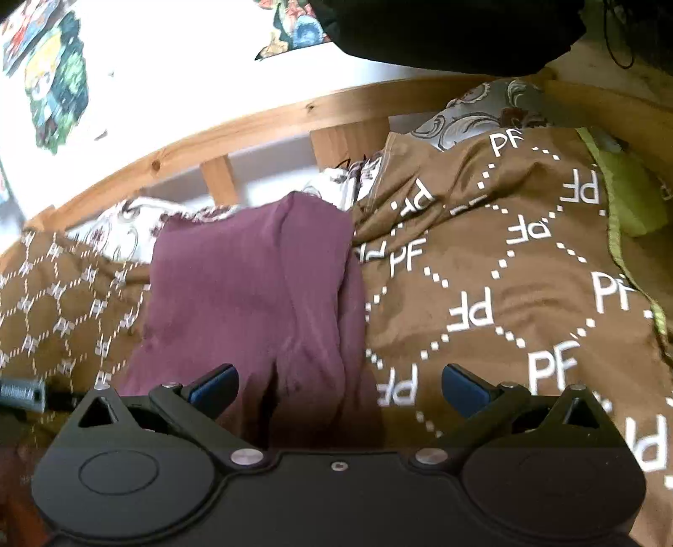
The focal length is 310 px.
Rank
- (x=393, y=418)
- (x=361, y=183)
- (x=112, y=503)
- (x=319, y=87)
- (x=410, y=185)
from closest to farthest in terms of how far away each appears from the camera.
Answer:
(x=112, y=503) < (x=393, y=418) < (x=410, y=185) < (x=361, y=183) < (x=319, y=87)

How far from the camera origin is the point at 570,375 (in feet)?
0.432

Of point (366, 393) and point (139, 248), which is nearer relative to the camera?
point (366, 393)

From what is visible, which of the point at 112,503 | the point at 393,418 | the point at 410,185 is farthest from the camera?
the point at 410,185

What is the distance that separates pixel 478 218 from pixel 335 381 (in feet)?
0.524

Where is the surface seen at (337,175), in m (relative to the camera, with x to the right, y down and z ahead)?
(-0.003, -0.159, 0.422)

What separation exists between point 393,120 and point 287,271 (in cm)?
32.6

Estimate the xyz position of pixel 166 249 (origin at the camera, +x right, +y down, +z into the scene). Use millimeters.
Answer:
(-174, -40, 280)

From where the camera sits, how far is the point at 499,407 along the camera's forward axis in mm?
74

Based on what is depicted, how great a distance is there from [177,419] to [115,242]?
20.82 inches

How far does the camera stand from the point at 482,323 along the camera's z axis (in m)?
0.189

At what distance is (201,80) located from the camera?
16.68 inches

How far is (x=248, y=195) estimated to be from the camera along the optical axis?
515 millimetres

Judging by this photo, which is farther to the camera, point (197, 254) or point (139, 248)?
point (139, 248)

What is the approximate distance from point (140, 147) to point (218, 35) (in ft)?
0.879

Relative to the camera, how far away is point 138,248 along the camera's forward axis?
45.1cm

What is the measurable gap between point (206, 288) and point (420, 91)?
0.392 meters

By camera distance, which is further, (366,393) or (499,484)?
(366,393)

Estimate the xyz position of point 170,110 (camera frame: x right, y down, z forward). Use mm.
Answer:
(-315, -332, 451)

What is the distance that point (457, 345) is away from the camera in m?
0.192

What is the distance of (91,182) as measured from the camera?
518 mm

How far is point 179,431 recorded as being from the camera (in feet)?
0.216

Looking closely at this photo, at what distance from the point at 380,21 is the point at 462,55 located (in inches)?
2.77
